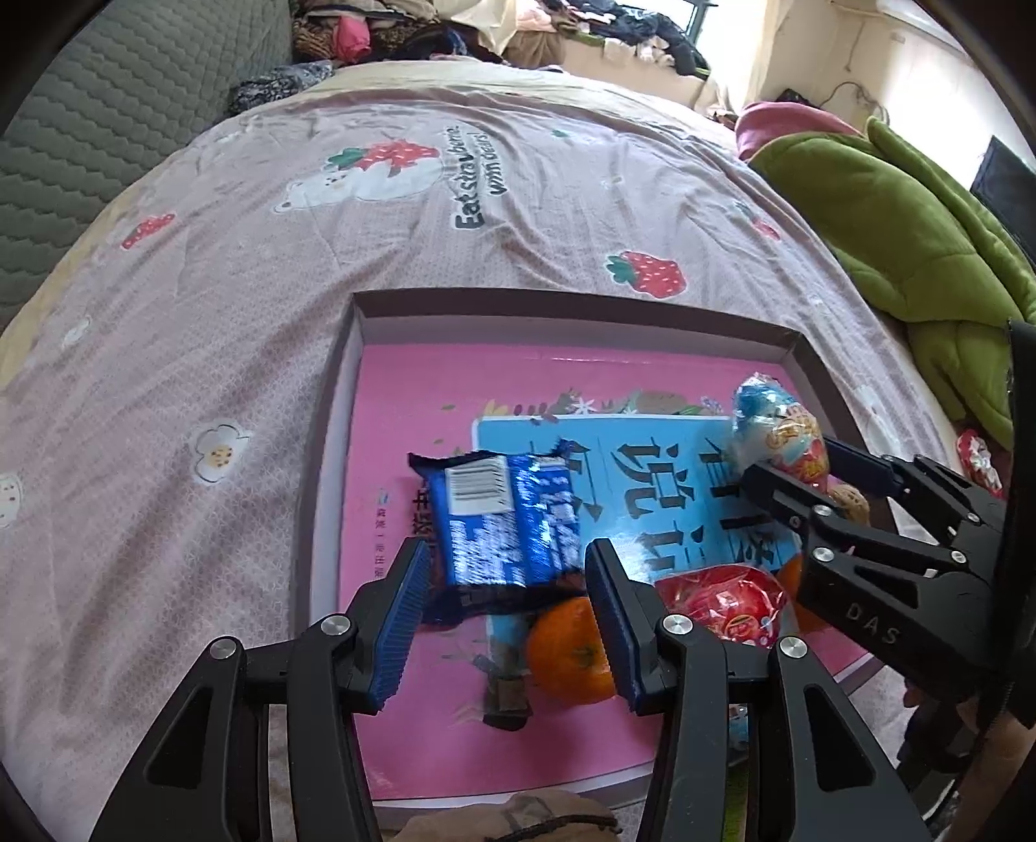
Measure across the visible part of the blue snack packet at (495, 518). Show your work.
True size ≈ 5.9 cm
Opposite edges: (489, 452), (505, 613)
Size in the image = √((505 − 489)² + (613 − 452)²) = 162 px
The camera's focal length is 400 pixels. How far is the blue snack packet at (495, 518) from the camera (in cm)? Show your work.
Distance = focal length × true size ÷ size in the image = 400 × 5.9 ÷ 162 = 14.6 cm
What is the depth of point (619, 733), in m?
0.120
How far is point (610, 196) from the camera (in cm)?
32.9
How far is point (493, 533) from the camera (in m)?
0.133
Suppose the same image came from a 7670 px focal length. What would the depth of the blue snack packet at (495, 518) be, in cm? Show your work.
Distance = focal length × true size ÷ size in the image = 7670 × 5.9 ÷ 162 = 279.3 cm
